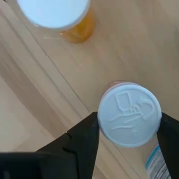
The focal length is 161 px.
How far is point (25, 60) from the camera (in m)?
0.211
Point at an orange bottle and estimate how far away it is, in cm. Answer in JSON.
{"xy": [61, 18], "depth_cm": 10.0}
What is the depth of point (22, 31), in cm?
20.7
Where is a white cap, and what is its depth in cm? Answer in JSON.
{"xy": [129, 121], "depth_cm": 9.4}
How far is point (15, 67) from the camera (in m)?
0.211
